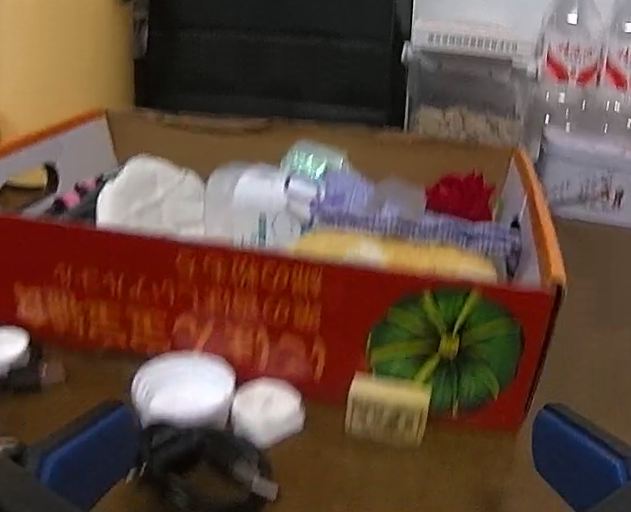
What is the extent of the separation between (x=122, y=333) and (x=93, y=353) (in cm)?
2.6

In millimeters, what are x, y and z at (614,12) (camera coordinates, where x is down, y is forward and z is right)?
(-247, 530, 300)

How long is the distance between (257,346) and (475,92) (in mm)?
345

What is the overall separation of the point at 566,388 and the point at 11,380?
258 mm

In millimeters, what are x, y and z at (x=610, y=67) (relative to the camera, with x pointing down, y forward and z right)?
(-183, 521, 283)

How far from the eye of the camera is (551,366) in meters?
0.288

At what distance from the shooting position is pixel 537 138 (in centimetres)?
55.6

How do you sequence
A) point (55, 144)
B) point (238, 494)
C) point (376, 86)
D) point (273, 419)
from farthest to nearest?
point (376, 86), point (55, 144), point (273, 419), point (238, 494)

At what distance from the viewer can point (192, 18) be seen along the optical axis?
1.869 ft

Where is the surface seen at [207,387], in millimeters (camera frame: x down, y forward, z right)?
(52, 237, -43)

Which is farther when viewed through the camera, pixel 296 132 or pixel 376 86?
pixel 376 86

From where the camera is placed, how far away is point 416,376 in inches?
9.22

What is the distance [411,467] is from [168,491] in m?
0.091

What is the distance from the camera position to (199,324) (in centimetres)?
24.9

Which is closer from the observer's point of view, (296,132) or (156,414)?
(156,414)

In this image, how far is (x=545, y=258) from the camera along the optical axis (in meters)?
0.237

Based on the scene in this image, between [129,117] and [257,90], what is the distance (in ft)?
0.489

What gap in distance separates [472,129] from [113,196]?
32.7 centimetres

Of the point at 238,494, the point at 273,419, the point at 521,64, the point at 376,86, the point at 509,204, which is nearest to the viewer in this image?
the point at 238,494

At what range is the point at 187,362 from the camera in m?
0.249

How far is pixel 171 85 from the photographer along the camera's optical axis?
0.599 metres

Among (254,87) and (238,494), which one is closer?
(238,494)

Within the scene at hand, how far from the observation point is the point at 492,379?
0.744 feet
